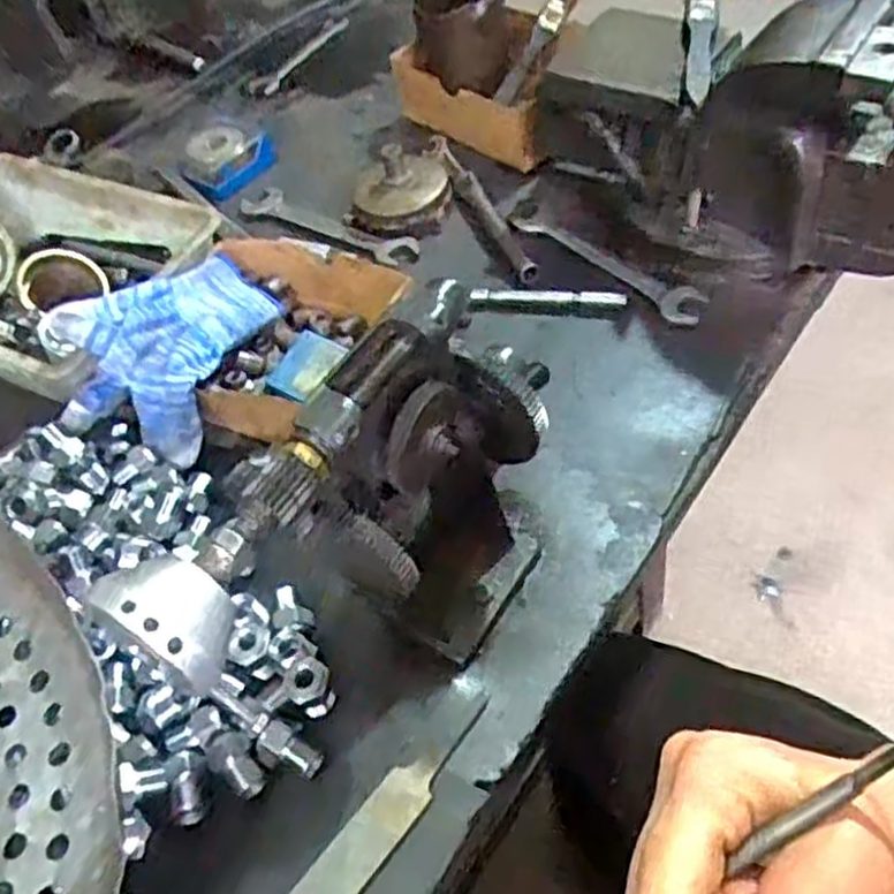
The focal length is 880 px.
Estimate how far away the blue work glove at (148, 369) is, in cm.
57.6
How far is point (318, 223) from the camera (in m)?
0.69
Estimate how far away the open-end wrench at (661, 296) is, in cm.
63.5
